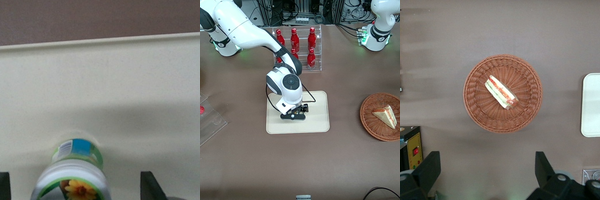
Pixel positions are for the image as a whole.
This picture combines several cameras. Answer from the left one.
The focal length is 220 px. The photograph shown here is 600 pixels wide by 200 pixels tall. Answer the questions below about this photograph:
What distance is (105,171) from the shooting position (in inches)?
9.00

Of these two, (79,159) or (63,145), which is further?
(63,145)

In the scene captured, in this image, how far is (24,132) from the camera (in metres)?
0.220

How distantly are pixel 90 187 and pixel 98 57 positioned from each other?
0.124m

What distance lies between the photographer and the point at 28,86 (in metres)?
0.217

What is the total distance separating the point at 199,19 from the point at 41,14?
15.6 centimetres

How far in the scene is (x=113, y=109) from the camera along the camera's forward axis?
0.733 ft

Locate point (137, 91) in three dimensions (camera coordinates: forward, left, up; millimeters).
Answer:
(223, -37, 8)

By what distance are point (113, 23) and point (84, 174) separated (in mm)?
146

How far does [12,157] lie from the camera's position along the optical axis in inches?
8.73

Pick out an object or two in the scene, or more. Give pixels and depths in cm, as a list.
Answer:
- green gum (72, 197): 14.1 cm

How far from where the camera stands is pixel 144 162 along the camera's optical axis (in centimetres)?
23.0

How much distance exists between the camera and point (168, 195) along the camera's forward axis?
23.5cm

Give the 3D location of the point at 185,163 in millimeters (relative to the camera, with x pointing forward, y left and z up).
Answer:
(233, -88, -66)

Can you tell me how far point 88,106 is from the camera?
0.728 feet

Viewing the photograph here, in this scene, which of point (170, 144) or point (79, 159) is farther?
point (170, 144)

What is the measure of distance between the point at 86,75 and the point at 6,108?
86 millimetres
